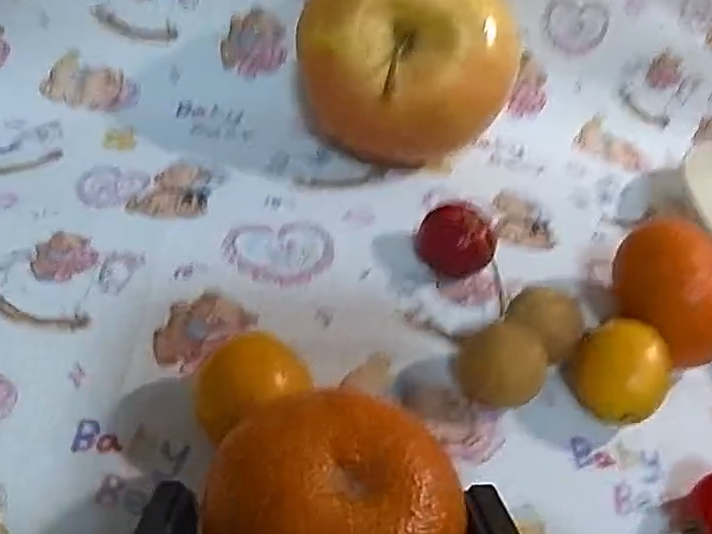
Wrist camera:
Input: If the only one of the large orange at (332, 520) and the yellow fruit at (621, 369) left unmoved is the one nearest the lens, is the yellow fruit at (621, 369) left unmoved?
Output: no
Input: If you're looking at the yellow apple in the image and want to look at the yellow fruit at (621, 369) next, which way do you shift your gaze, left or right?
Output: right
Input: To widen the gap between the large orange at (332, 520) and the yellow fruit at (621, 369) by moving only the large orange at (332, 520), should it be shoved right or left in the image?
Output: left
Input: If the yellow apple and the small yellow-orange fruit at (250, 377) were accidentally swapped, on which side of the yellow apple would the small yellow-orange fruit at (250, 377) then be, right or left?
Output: right
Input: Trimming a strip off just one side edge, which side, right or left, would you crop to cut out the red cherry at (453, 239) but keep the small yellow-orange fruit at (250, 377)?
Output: right
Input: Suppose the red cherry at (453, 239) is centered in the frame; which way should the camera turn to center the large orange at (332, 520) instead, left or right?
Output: left
